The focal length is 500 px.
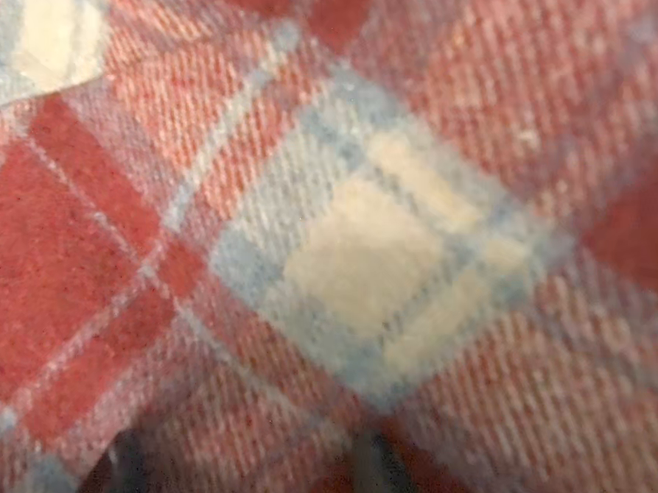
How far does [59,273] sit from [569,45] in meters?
0.095

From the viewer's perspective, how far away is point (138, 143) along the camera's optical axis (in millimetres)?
89

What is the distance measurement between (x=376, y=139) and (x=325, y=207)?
13 millimetres

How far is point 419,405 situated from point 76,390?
63 millimetres

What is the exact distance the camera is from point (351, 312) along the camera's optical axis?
86 millimetres

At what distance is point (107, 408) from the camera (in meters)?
0.093

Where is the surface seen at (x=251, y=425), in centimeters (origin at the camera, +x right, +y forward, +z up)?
(-1.5, 9.4, -3.0)

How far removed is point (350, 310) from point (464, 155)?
30 mm

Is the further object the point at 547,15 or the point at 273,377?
the point at 273,377

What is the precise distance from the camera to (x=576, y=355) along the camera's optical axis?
0.258ft

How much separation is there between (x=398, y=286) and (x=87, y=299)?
0.060 meters

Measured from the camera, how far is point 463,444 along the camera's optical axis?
0.085 metres

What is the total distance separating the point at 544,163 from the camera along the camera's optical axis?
73 millimetres

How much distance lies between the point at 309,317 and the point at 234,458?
0.093 feet

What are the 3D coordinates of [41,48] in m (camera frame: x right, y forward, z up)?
(-0.061, 0.093, 0.039)

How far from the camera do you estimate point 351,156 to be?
0.080 meters

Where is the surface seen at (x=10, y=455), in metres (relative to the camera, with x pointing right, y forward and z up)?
(-0.063, 0.095, -0.038)

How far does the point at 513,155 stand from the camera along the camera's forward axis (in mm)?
74

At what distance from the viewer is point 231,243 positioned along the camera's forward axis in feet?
0.288

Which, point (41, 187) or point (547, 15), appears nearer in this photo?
point (547, 15)
